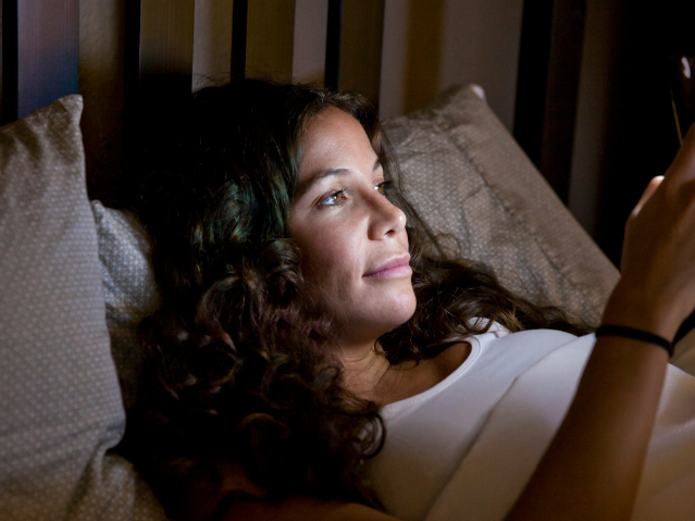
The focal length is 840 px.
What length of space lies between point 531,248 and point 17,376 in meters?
0.90

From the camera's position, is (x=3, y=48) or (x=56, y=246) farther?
(x=3, y=48)

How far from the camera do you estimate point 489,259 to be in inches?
54.0

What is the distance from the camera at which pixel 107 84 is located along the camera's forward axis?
1.25 m

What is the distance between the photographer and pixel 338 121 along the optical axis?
110 cm

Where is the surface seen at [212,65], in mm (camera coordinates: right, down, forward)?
(-226, -326, 1405)

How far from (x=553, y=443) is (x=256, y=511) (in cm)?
31

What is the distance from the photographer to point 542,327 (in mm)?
1255

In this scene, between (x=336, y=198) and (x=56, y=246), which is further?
(x=336, y=198)

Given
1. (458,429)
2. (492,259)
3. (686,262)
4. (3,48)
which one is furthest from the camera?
(492,259)

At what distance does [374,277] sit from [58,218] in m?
0.37

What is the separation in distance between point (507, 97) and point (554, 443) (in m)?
1.60

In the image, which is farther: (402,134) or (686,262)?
(402,134)

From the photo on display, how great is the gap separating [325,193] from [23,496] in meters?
0.49

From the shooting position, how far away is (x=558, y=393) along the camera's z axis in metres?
0.91

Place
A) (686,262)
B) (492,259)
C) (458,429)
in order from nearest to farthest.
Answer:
1. (686,262)
2. (458,429)
3. (492,259)

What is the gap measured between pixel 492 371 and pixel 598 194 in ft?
4.47

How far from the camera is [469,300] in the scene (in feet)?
3.99

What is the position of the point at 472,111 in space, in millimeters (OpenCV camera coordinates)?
(228, -271, 1525)

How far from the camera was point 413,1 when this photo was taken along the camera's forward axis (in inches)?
77.6

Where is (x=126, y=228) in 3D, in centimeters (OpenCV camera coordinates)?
(-26, -4, 100)

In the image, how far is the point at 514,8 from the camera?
2.15m

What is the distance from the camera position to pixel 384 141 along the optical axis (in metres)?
1.29
